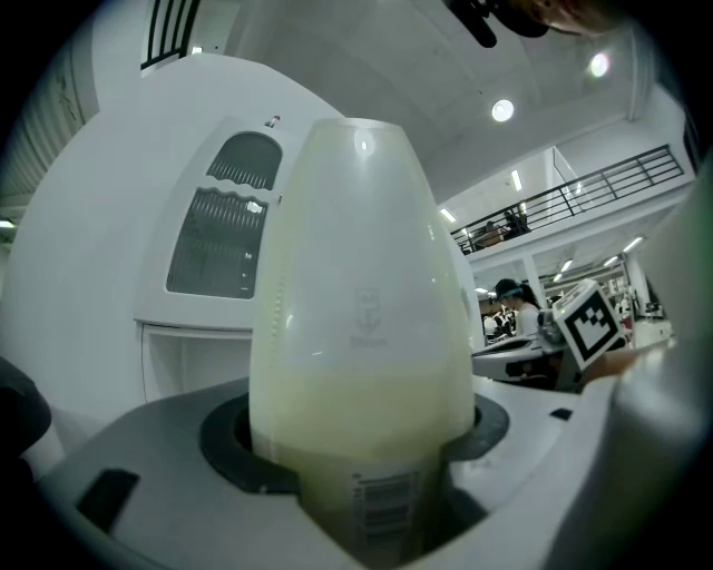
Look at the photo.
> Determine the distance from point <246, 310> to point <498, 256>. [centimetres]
486.3 cm
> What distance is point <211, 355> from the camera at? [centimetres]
37.4 cm
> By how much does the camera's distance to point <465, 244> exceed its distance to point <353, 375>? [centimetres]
430.9 cm
